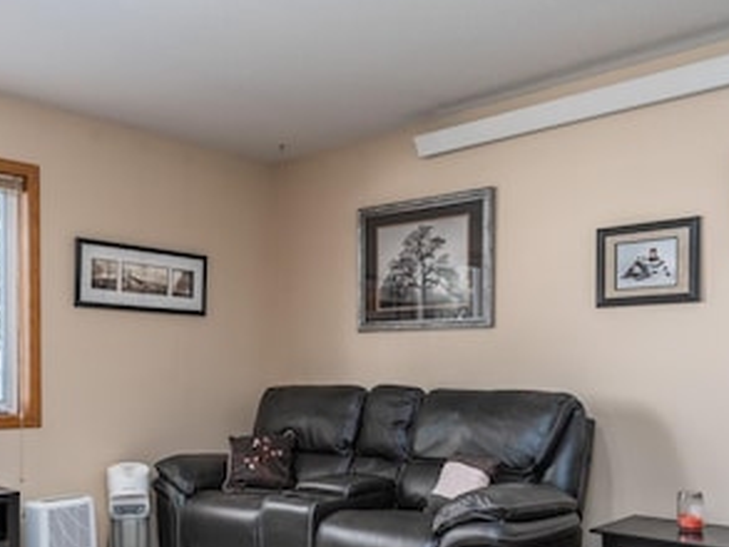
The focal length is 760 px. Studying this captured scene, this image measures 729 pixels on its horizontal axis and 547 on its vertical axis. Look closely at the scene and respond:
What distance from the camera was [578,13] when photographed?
324cm

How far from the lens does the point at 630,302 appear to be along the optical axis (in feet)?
12.2

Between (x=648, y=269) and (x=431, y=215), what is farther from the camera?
(x=431, y=215)

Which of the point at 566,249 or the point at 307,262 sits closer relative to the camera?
the point at 566,249

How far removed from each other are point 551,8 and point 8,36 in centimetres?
219

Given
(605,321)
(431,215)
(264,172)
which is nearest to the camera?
(605,321)

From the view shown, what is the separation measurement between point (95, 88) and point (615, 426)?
300 centimetres

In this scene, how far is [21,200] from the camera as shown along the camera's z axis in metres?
3.81

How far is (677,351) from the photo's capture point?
3.55m

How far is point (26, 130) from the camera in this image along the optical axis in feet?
12.7

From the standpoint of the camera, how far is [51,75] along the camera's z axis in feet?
11.7

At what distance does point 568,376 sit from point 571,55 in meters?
1.50

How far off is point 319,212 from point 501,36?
191cm

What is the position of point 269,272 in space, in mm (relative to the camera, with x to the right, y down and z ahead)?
(-660, 3, 5190)

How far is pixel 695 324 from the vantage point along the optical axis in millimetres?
3523

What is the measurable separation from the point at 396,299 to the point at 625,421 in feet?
4.81

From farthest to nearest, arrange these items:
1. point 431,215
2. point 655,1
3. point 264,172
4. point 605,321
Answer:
point 264,172, point 431,215, point 605,321, point 655,1

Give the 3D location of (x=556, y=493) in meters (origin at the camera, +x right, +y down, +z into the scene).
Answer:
(0.81, 0.95, 3.26)

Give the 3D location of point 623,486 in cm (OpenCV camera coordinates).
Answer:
(120, 101, 361)

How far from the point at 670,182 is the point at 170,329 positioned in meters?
2.76

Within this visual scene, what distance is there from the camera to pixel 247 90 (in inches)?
153

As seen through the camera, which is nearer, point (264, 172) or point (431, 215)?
point (431, 215)

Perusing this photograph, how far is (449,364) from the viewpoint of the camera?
14.1 ft
